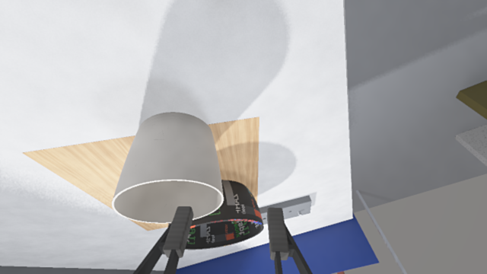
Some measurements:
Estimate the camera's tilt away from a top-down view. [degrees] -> Roughly 50°
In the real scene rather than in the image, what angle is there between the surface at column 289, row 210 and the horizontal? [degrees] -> Roughly 1°
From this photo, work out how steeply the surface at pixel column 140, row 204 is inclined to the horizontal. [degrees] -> Roughly 89°
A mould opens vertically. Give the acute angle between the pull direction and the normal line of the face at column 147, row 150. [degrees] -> Roughly 87°
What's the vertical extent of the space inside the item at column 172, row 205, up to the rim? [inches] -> Roughly 3 inches
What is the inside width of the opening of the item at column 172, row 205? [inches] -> Roughly 3 inches
